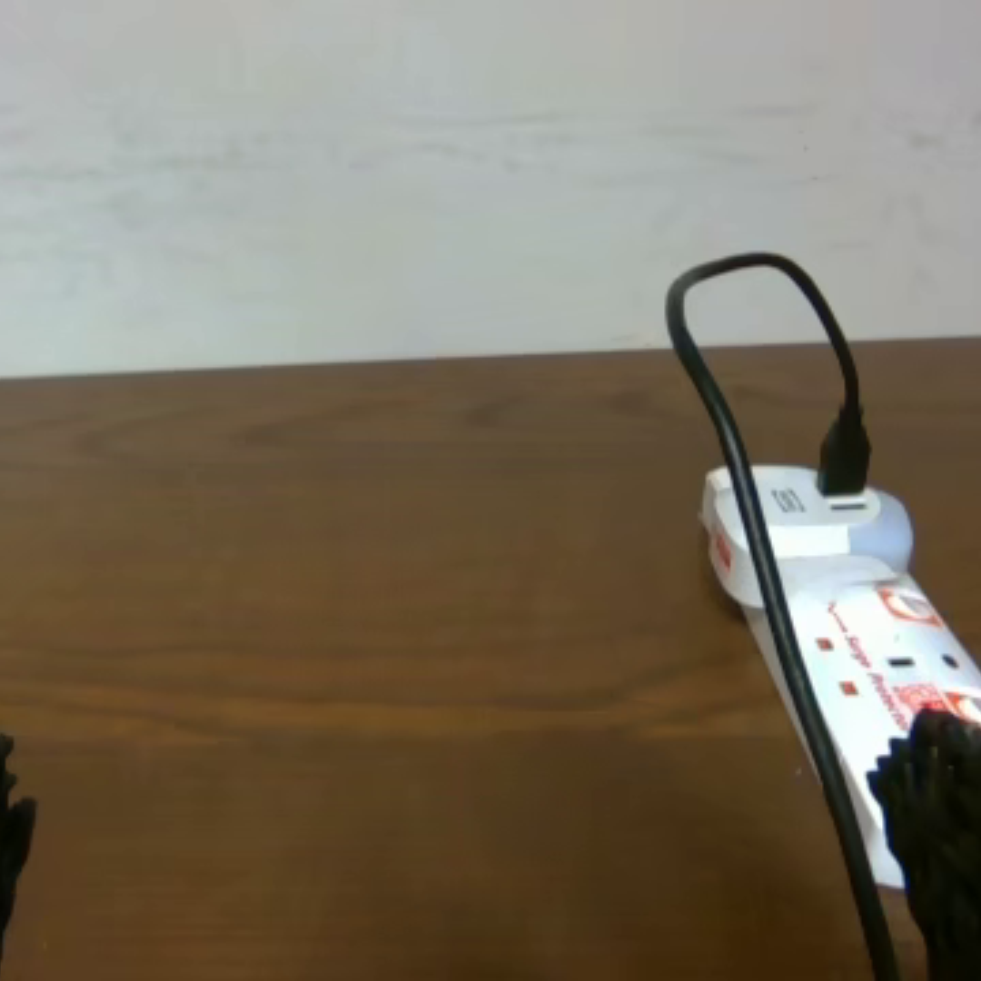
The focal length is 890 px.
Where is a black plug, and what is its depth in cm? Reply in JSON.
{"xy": [846, 464], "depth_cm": 33.0}
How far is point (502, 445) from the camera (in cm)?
50.5
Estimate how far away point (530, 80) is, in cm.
53.1
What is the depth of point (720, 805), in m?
0.286
